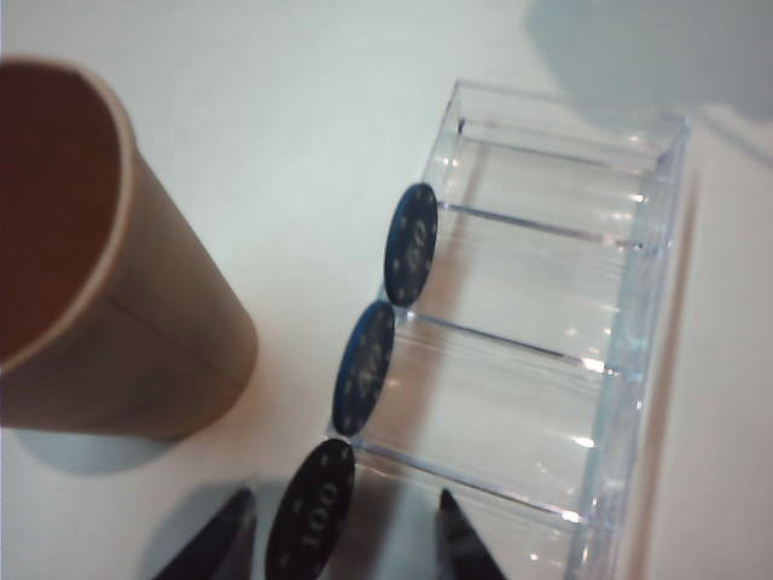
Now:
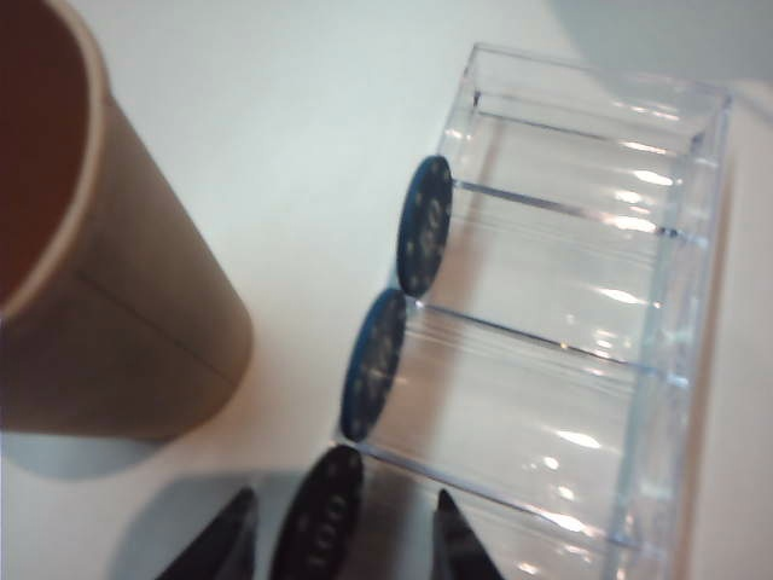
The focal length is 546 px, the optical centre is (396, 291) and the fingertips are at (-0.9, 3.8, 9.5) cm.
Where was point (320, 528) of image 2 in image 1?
[314, 512]
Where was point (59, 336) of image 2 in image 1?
[92, 351]
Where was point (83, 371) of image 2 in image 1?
[109, 379]
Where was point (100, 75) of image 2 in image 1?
[130, 139]
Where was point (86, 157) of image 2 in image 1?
[119, 208]
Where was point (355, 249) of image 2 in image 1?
[350, 264]
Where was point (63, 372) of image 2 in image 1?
[92, 380]
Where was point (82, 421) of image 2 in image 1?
[105, 422]
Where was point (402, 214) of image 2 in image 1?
[388, 236]
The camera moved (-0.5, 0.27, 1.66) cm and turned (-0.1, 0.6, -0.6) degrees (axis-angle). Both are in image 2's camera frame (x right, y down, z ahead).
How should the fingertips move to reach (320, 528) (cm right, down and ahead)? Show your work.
Match in image 1: (314, 512)
Lens distortion: small
With the camera's turn undone = (314, 512) rotated by (0.1, -0.6, 0.6) degrees = (306, 510)
Parallax in y = 510 - 528 = -18 px
Pixels from centre = 510 - 291 = 219 px
Depth = (focal length × move down - pixels from centre × move ahead) / parallax = (546 × 0.27 - 219 × 1.66) / (-18) = (147.42 - 363.54) / (-18) = -216.12 / (-18) = 12.0 cm
Right of the camera = (x - centre x) × depth / focal length = (320 - 396) × 12.0 / 546 = -1.7 cm
Down from the camera = (y - centre y) × depth / focal length = (528 - 291) × 12.0 / 546 = 5.2 cm
From the fingertips = (right, down, depth) - fingertips = (-1.7, 5.2, 12.0) - (-0.9, 3.8, 9.5) = (-0.8, 1.4, 2.5) cm
Between the fingers? no
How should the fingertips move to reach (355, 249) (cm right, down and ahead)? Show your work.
Match in image 1: (350, 264)
Lens distortion: small, but the shift is too small to rely on once the turn is undone
Estimated depth ≈ 17.3 cm
Right of the camera = (x - centre x) × depth / focal length = (355 - 396) × 17.3 / 546 = -1.3 cm
Down from the camera = (y - centre y) × depth / focal length = (249 - 291) × 17.3 / 546 = -1.3 cm
From the fingertips = (right, down, depth) - fingertips = (-1.3, -1.3, 17.3) - (-0.9, 3.8, 9.5) = (-0.4, -5.1, 7.8) cm
Between the fingers? no
